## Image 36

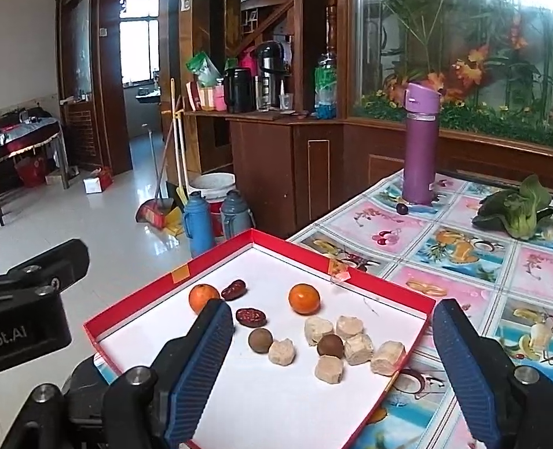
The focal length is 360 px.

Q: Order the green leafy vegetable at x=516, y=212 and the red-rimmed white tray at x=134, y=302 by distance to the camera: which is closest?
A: The red-rimmed white tray is closest.
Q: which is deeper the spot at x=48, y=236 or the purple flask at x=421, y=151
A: The spot at x=48, y=236 is the farther one.
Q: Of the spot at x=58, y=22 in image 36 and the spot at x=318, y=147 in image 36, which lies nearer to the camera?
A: The spot at x=318, y=147 in image 36 is closer.
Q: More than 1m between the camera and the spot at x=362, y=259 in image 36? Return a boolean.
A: false
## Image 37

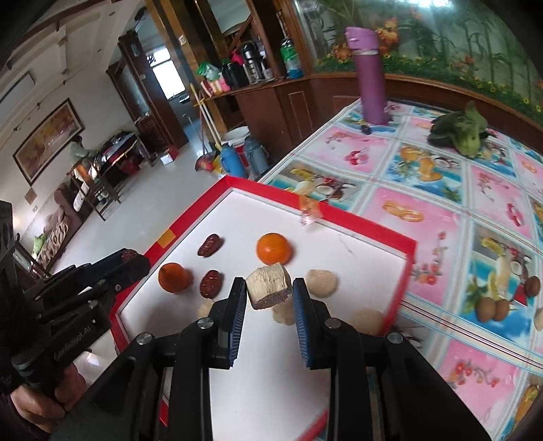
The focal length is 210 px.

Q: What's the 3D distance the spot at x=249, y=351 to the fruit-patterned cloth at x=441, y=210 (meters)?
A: Best guess: 0.27m.
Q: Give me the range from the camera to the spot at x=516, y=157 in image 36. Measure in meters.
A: It's 1.13m away.
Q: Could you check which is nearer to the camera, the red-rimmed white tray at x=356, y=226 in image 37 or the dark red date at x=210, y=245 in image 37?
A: Going with the red-rimmed white tray.
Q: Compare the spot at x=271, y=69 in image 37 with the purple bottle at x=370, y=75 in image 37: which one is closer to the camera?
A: It's the purple bottle at x=370, y=75 in image 37.
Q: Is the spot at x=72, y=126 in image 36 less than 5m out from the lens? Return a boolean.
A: true
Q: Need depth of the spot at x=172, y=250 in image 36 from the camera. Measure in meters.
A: The camera is 2.06m from the spot at x=172, y=250 in image 36.
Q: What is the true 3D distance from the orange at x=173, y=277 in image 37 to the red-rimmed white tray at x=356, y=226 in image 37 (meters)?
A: Estimated: 0.20m.
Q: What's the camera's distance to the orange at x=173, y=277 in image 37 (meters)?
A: About 0.20m.
